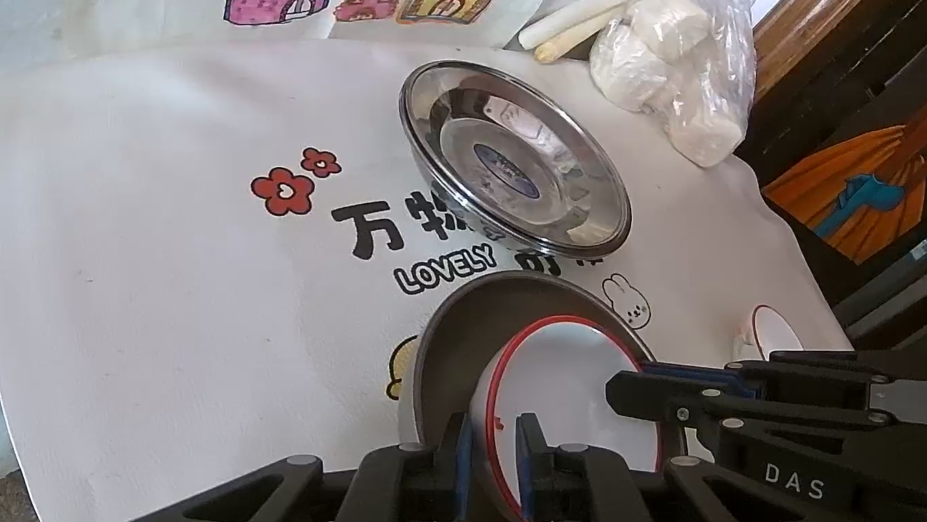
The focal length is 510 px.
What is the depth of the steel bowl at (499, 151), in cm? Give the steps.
True size ~ 16.0 cm
Opposite edges: (403, 85), (622, 242)
Size in pixels = sqrt((622 - 403)**2 + (242 - 85)**2) = 269 px
Distance from the camera = focal length * true size / size in pixels = 510 * 16.0 / 269 = 30.3 cm
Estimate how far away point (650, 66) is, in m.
0.470
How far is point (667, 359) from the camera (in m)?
0.325
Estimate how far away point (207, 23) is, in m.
0.243
